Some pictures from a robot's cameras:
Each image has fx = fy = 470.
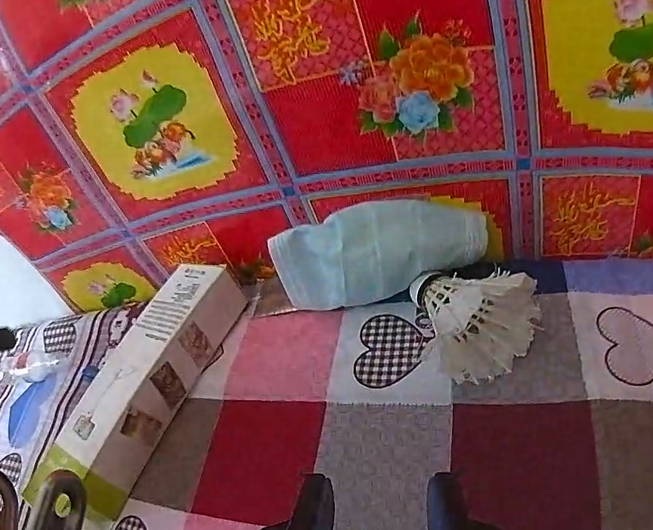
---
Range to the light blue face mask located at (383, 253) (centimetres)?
26.5 cm

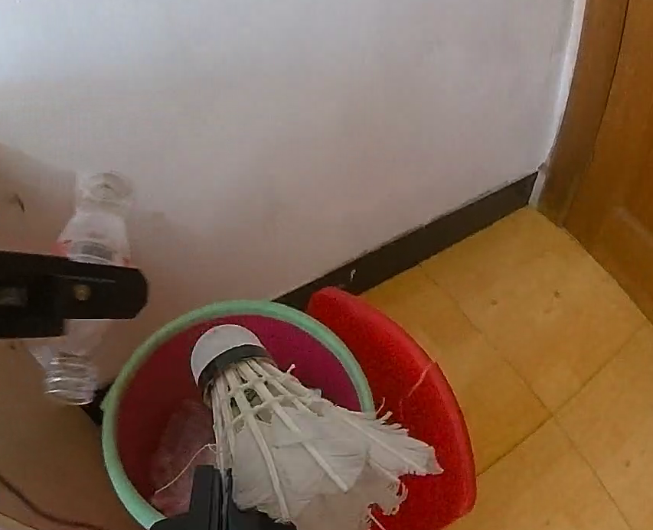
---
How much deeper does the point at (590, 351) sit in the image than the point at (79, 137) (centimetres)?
48.5 cm

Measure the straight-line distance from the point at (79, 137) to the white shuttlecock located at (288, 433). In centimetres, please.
53.3 cm

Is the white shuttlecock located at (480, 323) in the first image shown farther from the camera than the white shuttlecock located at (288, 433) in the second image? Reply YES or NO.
YES

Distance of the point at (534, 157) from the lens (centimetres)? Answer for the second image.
120.4 cm

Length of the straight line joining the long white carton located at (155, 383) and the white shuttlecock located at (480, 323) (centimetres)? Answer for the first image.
20.2 cm

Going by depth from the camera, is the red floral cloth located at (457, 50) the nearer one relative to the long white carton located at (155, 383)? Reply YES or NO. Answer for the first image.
YES

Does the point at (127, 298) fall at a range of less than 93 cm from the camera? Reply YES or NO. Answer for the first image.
YES

